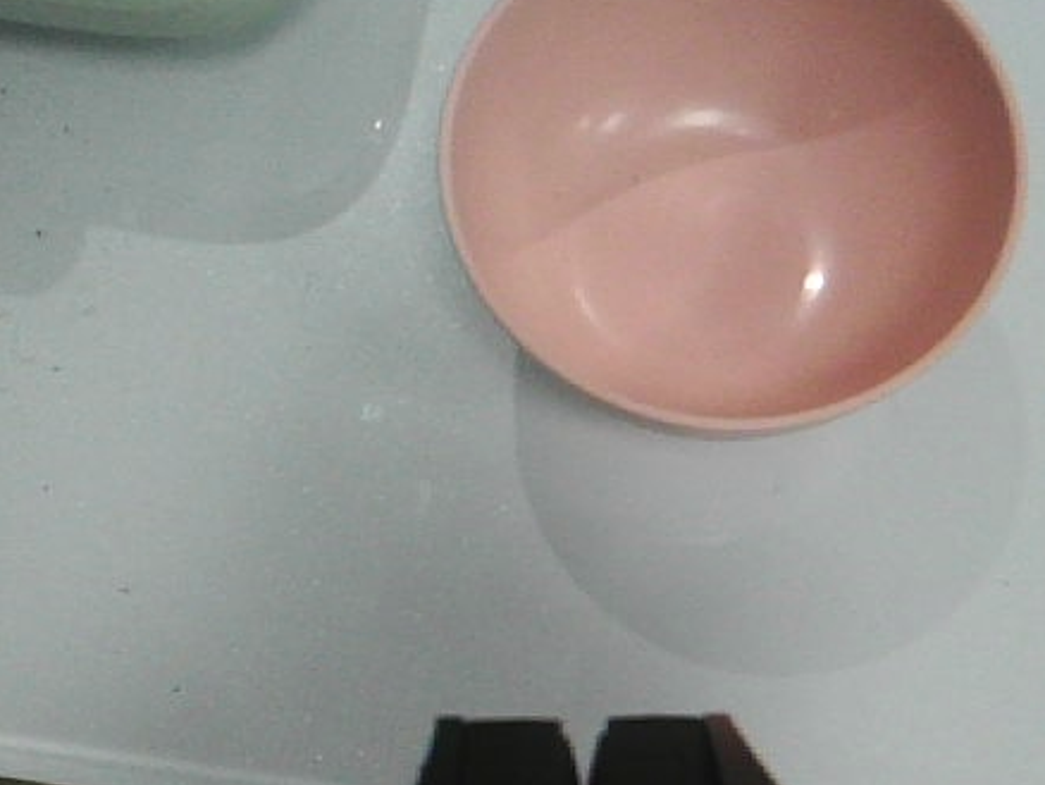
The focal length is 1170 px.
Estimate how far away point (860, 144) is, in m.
0.306
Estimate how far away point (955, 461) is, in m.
0.316
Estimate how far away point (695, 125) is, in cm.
31.3
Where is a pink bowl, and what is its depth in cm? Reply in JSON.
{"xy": [731, 161], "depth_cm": 31.4}
